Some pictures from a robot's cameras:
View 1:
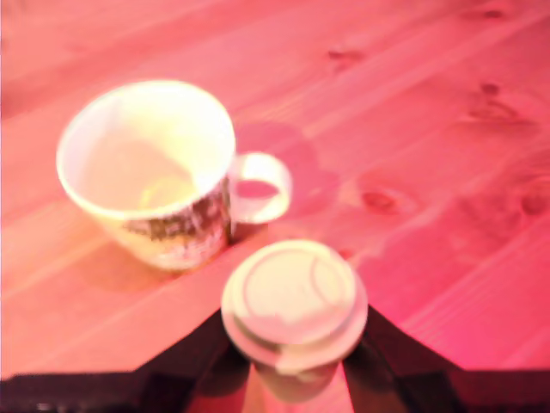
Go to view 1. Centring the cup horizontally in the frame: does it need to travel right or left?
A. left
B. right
B. right
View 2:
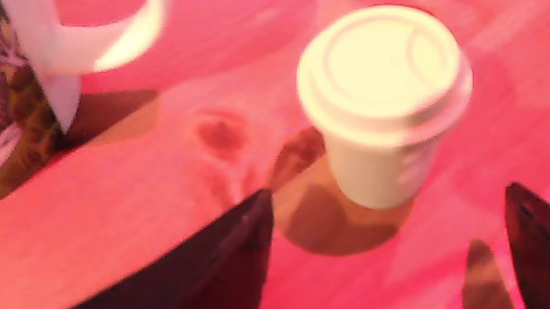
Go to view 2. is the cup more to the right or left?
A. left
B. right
B. right
